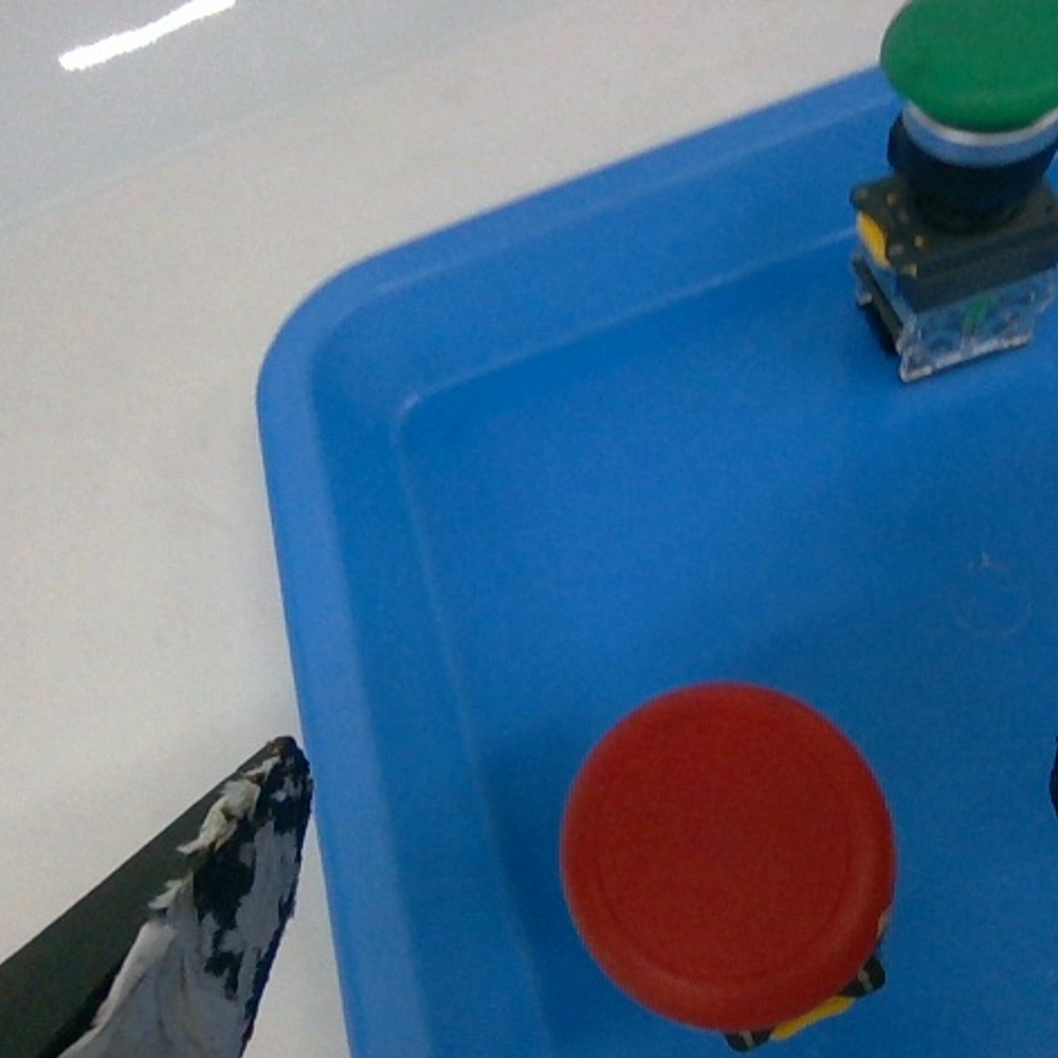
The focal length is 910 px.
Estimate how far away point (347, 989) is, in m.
0.143
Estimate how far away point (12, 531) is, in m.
0.244
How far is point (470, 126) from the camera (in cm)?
29.2
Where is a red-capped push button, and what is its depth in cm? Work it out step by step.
Position in the image: (728, 856)
Edge pixels: (656, 698), (803, 1023)
Apparent size = sqrt((803 - 656)^2 + (1023 - 698)^2) = 357 px
Actual size ≈ 3.8 cm
Distance = focal length * actual size / apparent size = 910 * 3.8 / 357 = 9.7 cm
